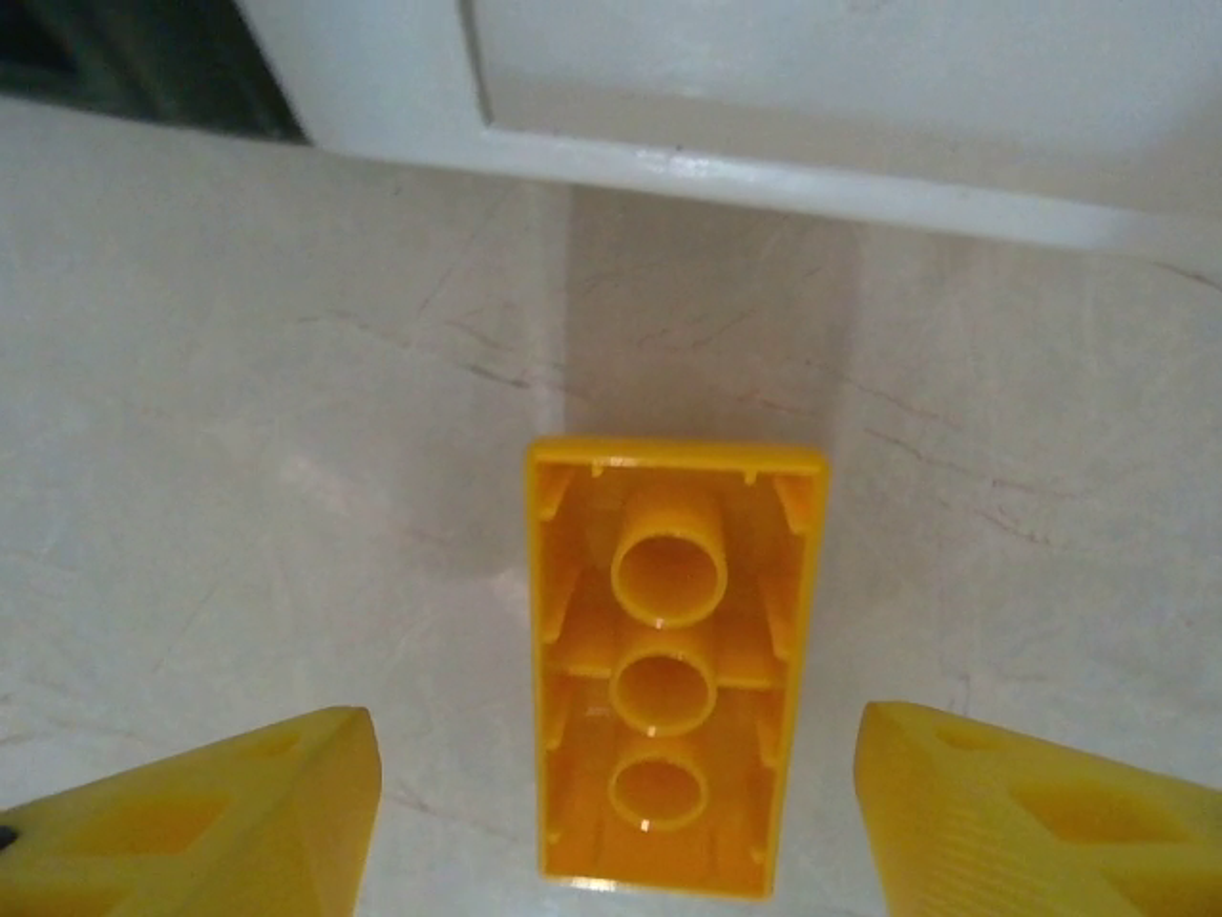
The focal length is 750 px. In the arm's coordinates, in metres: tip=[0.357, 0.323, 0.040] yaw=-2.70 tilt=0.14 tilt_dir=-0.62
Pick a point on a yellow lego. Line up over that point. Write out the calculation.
Yellow lego: at (673, 671)
Where the gripper would land: (615, 733)
Gap right in the picture: about 0.007 m
Gap up in the picture: about 0.008 m
Picture right, in the arm's axes = (cos(yaw), sin(yaw)) = (cos(-2.70), sin(-2.70)) = (-0.904, -0.427)
Picture up, in the arm's axes = (-sin(yaw), cos(yaw)) = (0.427, -0.904)
Move = gap right * picture right + gap up * picture up = 0.007 * (-0.904, -0.427) + 0.008 * (0.427, -0.904) = (-0.003, -0.010) m
Target = tip + move = (0.357, 0.323) + (-0.003, -0.010) = (0.354, 0.313) m
Length of the move = sqrt((-0.003)^2 + (-0.010)^2) = 0.010 m
Lined up to begin with (within 0.02 m)? 0.010 < 0.02, so yes
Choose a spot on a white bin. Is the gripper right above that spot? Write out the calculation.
White bin: at (823, 79)
Where the gripper would land: (615, 733)
Gap right in the picture: about 0.016 m
Gap up in the picture: about 0.071 m
Picture right, in the arm's axes = (cos(yaw), sin(yaw)) = (cos(-2.70), sin(-2.70)) = (-0.904, -0.427)
Picture up, in the arm's axes = (-sin(yaw), cos(yaw)) = (0.427, -0.904)
Move = gap right * picture right + gap up * picture up = 0.016 * (-0.904, -0.427) + 0.071 * (0.427, -0.904) = (0.016, -0.071) m
Target = tip + move = (0.357, 0.323) + (0.016, -0.071) = (0.373, 0.252) m
Length of the move = sqrt(0.016^2 + (-0.071)^2) = 0.073 m
Lined up (within 0.02 m)? 0.073 >= 0.02, so no
